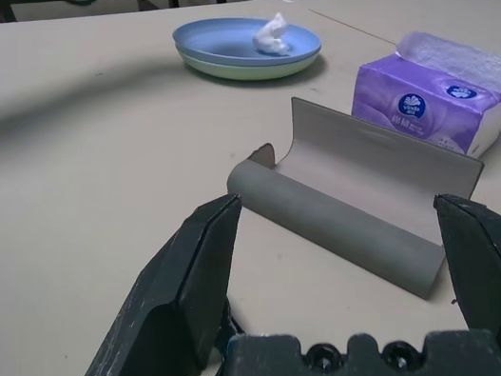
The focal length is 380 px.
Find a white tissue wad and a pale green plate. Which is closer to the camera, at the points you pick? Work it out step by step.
White tissue wad: at (492, 71), depth ~ 31.4 cm
Pale green plate: at (241, 73), depth ~ 43.1 cm
Comparison: 31.4 < 43.1
Answer: white tissue wad
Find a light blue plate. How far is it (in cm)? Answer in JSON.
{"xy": [221, 42], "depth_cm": 53.5}
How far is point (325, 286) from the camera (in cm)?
22.0
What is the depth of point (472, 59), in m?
0.32
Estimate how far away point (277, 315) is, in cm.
20.2
